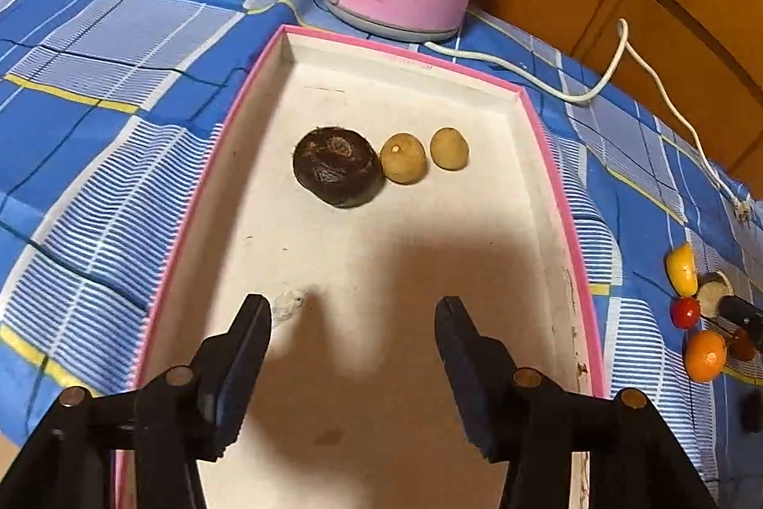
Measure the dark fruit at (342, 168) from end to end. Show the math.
Actual span ≈ 4.5 cm
Edges: (301, 139), (376, 192)
Span in the image = √((376 - 301)² + (192 - 139)²) = 92 px
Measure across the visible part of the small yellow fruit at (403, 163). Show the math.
Actual span ≈ 2.7 cm
Edges: (395, 134), (410, 183)
Span in the image = √((410 - 395)² + (183 - 134)²) = 51 px
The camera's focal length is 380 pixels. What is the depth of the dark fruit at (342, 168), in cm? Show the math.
Depth = focal length × actual span / span in the image = 380 × 4.5 / 92 = 18.6 cm
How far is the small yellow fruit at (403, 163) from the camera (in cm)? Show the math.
Depth = focal length × actual span / span in the image = 380 × 2.7 / 51 = 20.1 cm
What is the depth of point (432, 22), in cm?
30.1
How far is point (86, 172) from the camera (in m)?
0.172
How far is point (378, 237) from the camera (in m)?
0.186
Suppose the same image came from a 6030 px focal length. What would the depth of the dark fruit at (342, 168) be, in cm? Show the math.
Depth = focal length × actual span / span in the image = 6030 × 4.5 / 92 = 294.9 cm
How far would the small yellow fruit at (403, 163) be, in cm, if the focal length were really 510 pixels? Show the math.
Depth = focal length × actual span / span in the image = 510 × 2.7 / 51 = 27.0 cm
